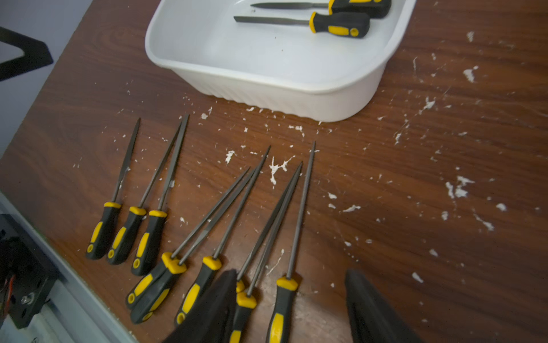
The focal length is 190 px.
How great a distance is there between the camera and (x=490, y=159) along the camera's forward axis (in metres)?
0.141

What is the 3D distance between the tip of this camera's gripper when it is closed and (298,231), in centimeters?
7.7

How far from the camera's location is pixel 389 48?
0.116 m

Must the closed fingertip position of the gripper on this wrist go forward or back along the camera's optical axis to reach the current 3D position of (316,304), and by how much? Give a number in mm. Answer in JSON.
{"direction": "forward", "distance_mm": 59}

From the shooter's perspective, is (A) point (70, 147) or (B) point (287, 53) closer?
(B) point (287, 53)

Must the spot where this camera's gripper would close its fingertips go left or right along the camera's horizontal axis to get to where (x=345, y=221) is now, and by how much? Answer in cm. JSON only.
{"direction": "right", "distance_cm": 5.3}

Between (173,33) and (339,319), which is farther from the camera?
(173,33)

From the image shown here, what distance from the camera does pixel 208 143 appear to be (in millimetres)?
234

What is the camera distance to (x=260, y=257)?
17.9 centimetres

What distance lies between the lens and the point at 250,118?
0.223m

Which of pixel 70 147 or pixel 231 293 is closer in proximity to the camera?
pixel 231 293

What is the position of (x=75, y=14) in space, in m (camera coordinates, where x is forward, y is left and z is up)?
(0.477, 0.512, 0.363)

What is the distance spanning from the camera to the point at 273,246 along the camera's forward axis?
0.581 ft

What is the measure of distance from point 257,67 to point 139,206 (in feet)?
0.707

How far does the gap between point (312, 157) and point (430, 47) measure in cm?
14.2

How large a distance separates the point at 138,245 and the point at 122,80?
0.283 m

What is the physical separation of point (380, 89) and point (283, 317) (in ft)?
0.662

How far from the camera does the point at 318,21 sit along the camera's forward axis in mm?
203

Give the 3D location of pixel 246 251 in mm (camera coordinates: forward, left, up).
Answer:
(184, 33, -71)

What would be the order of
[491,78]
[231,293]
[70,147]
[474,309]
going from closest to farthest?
[231,293] < [474,309] < [491,78] < [70,147]

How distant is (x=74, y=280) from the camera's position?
0.251 metres

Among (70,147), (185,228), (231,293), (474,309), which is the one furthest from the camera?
(70,147)

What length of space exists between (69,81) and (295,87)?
1.834 feet

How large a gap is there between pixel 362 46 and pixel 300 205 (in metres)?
0.160

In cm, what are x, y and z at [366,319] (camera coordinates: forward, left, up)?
(6.3, -2.8, -4.5)

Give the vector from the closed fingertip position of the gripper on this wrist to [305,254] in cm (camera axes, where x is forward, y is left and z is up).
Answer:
(7.1, -2.1, -1.6)

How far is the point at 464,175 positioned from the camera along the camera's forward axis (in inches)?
5.64
